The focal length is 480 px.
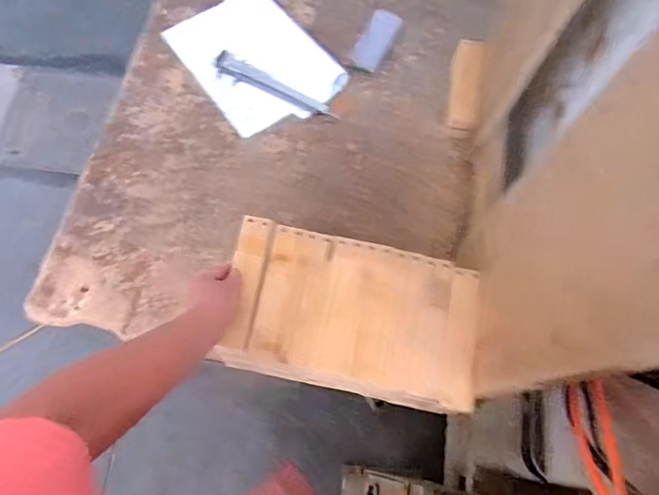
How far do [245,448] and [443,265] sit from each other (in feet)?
2.921

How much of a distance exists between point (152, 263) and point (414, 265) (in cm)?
41.5

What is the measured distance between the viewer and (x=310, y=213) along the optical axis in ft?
2.682

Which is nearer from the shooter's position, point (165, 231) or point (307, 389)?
point (165, 231)

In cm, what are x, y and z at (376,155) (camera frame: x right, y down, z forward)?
(8.3, -16.3, 85.9)

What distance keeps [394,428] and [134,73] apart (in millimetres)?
1016

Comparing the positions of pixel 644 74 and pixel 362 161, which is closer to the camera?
pixel 644 74

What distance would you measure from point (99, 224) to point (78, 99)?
41.88 inches

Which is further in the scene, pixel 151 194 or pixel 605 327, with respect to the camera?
pixel 151 194

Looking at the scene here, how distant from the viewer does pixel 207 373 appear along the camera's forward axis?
1.312 metres

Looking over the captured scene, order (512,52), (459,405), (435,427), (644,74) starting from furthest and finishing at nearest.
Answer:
(435,427), (512,52), (459,405), (644,74)

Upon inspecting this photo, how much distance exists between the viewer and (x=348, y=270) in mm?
643

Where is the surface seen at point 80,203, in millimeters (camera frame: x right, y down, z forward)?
(-427, -75, 810)

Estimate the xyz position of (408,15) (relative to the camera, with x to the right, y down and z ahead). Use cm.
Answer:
(16.6, -48.9, 103.2)

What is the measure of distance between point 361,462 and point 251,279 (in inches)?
31.76

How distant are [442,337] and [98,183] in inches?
24.77

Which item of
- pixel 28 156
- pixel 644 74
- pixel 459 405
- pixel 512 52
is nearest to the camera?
pixel 644 74

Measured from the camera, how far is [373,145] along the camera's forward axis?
868 millimetres

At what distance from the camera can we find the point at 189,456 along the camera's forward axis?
1261 millimetres

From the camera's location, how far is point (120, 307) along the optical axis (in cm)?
74.4

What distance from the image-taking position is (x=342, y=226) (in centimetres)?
80.8

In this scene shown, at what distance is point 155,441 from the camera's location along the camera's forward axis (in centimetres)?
124.9

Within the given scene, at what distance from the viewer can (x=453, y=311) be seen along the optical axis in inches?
25.13
